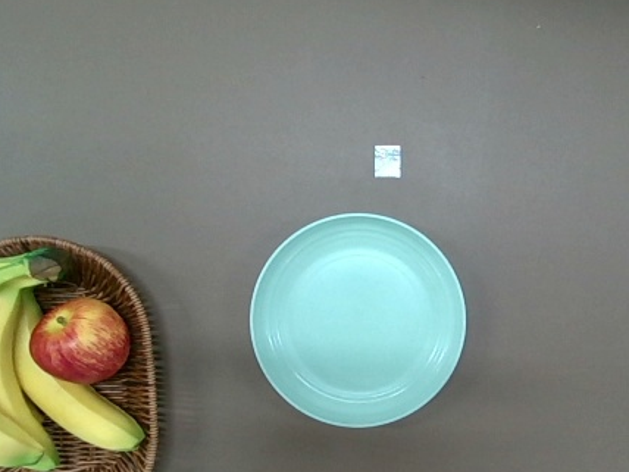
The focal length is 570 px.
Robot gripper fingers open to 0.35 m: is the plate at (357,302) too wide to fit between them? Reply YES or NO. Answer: NO
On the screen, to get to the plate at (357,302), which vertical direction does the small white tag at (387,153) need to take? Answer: down
